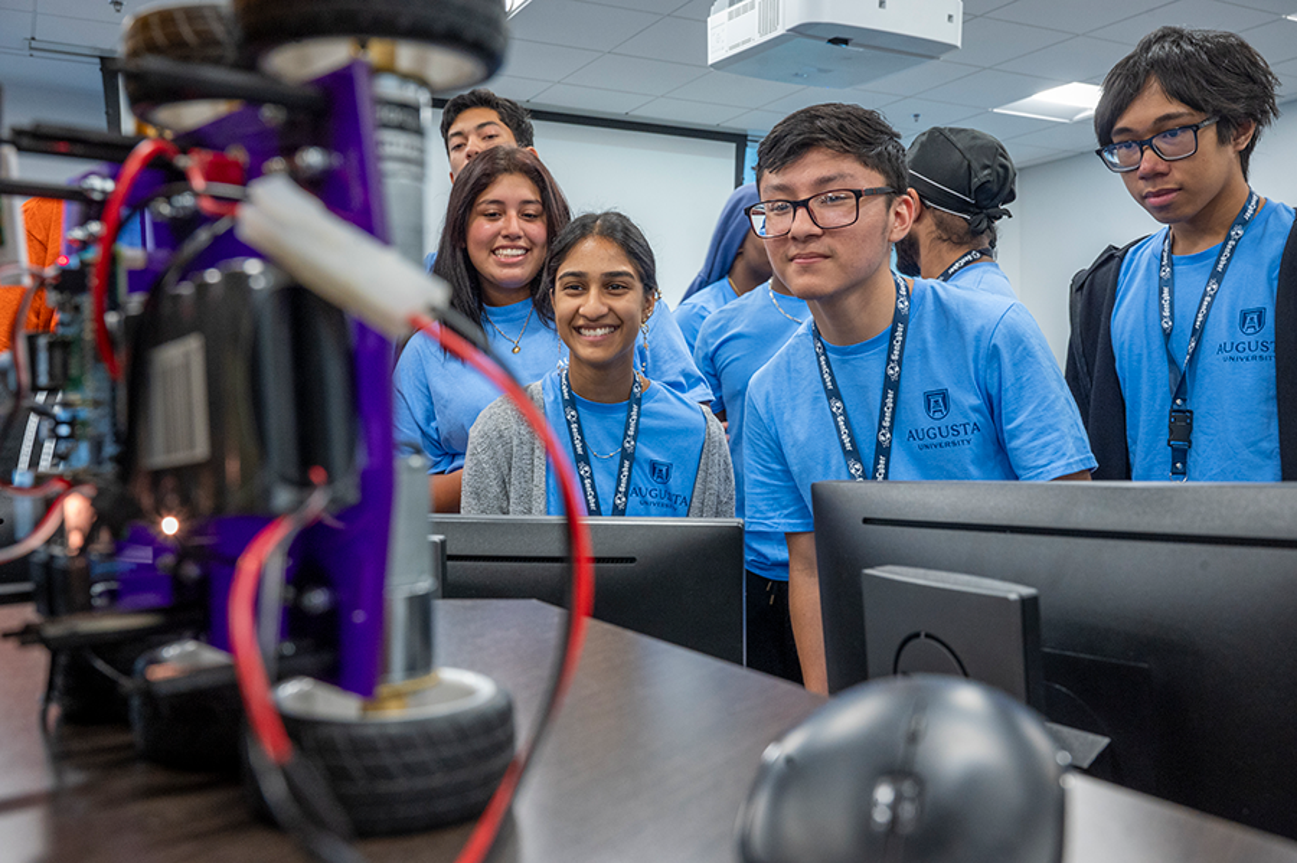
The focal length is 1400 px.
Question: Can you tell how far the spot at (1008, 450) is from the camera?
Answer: 1439 millimeters

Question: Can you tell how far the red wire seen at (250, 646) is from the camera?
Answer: 505 millimeters

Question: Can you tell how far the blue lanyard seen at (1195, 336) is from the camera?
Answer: 1645 millimeters

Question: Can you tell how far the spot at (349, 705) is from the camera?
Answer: 581 millimeters

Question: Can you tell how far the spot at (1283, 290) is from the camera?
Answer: 1569 millimeters

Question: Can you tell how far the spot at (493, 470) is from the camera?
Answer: 1595 millimeters

